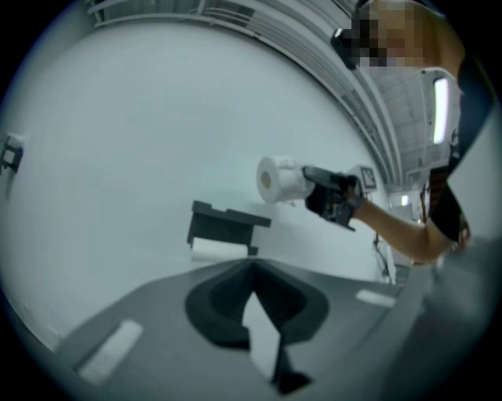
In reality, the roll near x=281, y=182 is 0.11 m wide.
